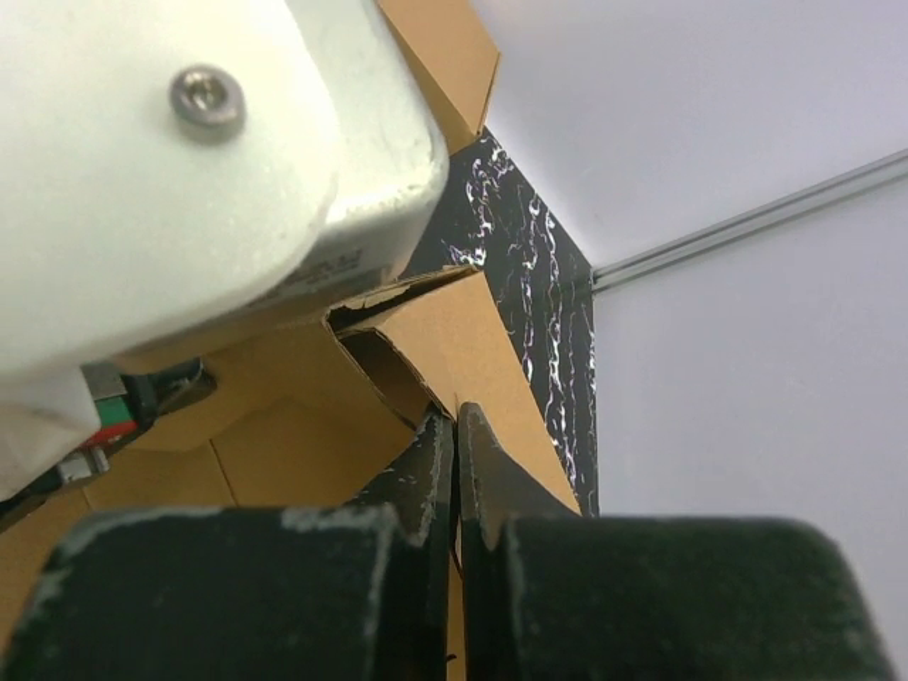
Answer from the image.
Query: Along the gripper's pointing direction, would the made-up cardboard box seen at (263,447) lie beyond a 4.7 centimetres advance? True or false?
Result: False.
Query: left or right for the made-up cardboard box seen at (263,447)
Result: left
